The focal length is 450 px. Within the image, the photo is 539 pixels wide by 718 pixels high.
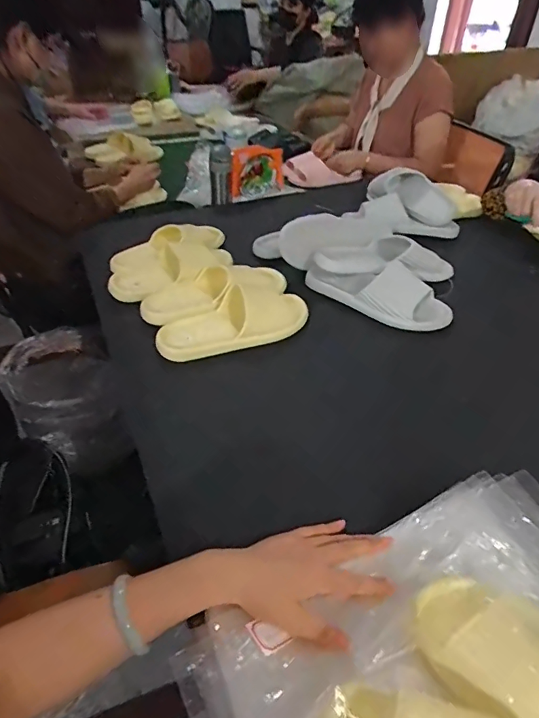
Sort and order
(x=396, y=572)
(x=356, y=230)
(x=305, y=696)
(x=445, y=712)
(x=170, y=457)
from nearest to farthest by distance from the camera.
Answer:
1. (x=445, y=712)
2. (x=305, y=696)
3. (x=396, y=572)
4. (x=170, y=457)
5. (x=356, y=230)

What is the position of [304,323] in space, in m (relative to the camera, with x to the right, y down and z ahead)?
(0.061, -0.062, 0.790)

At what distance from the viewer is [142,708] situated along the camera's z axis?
0.37 metres

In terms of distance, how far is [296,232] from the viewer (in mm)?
926

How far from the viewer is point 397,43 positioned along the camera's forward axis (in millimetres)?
1699

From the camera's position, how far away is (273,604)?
422 millimetres

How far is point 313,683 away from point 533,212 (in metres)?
1.03

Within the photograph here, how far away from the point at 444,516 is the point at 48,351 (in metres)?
0.85

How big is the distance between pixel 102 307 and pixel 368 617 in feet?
2.66

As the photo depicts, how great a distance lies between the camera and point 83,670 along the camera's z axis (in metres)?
0.38

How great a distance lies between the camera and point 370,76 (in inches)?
71.57

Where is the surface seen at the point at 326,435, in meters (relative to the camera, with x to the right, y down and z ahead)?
(0.105, 0.139, 0.827)

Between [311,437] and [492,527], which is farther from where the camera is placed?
[311,437]

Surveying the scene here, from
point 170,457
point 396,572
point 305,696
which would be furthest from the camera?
point 170,457

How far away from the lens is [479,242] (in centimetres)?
110.7

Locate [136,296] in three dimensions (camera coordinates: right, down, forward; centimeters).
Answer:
(-25.8, -12.0, 87.6)

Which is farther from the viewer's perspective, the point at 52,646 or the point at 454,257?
the point at 454,257

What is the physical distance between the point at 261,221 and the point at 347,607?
1.00 metres

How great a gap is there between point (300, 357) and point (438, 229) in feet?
1.81

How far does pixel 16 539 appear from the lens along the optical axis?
0.71 metres

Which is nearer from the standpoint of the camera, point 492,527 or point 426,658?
point 426,658

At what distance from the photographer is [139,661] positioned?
0.40 m

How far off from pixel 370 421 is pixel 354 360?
0.384 ft
